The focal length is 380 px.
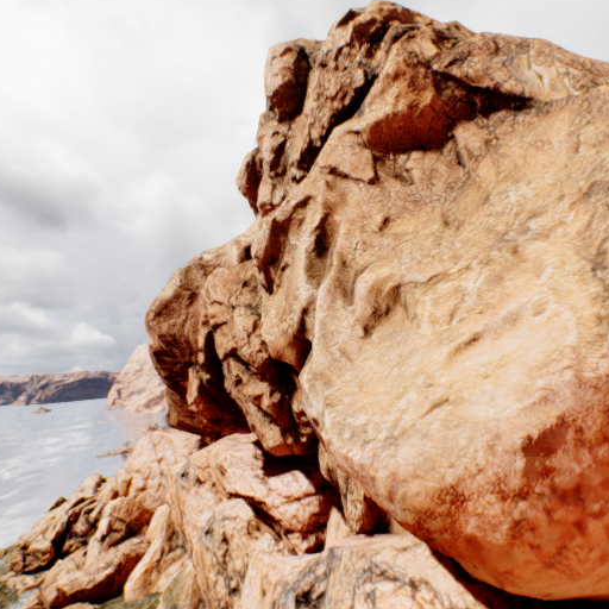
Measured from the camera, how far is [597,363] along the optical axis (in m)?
6.38

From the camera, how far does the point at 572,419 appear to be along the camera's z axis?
604cm

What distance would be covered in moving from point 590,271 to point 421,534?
6.06 meters

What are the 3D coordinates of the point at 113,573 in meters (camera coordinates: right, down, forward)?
(-14.96, 21.12, 29.85)

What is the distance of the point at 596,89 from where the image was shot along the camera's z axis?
12.7 meters

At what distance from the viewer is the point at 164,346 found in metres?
29.2

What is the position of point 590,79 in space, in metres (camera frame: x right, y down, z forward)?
(10.56, -8.32, 14.01)

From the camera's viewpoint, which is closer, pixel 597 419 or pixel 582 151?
pixel 597 419

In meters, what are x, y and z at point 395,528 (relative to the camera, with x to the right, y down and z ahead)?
(2.69, 6.63, 11.21)

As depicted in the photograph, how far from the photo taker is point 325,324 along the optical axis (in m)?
9.42

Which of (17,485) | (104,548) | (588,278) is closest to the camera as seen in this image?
(588,278)

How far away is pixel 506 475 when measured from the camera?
5735 mm

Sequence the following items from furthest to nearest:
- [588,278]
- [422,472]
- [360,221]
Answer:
1. [360,221]
2. [588,278]
3. [422,472]

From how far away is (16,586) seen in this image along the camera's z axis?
3120 centimetres

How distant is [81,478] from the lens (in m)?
63.2

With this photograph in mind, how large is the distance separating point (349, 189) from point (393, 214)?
1853mm

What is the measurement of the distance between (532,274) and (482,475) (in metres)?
4.70

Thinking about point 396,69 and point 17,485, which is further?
point 17,485

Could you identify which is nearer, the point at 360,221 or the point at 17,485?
the point at 360,221

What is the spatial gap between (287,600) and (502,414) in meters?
7.75

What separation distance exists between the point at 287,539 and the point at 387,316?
13323mm

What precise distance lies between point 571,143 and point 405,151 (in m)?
5.14

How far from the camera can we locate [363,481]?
6.85 m
